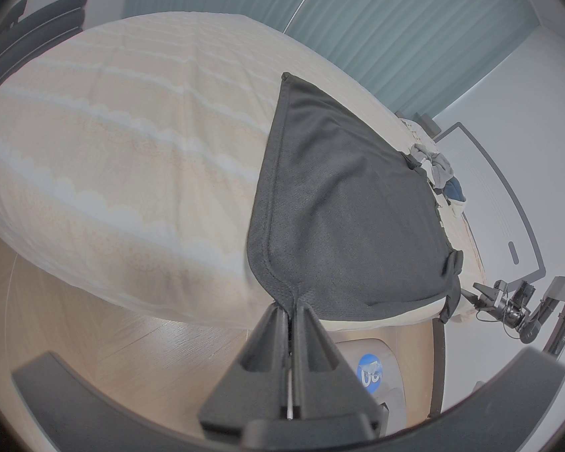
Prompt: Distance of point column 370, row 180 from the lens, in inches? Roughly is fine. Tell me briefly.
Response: The depth of point column 370, row 180 is 10 in.

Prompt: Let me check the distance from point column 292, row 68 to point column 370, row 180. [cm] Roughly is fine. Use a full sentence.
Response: In the real scene, point column 292, row 68 and point column 370, row 180 are separated by 37 cm, point to point.

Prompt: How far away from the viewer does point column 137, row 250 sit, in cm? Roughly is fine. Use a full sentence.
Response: In this image, the depth of point column 137, row 250 is roughly 9 cm.

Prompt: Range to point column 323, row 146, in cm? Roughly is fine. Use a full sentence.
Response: Along the camera's viewing axis, point column 323, row 146 is 21 cm out.

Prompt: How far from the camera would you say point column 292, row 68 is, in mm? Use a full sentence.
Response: Point column 292, row 68 lies at roughly 343 mm from the camera.

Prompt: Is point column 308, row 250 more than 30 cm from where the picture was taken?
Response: no

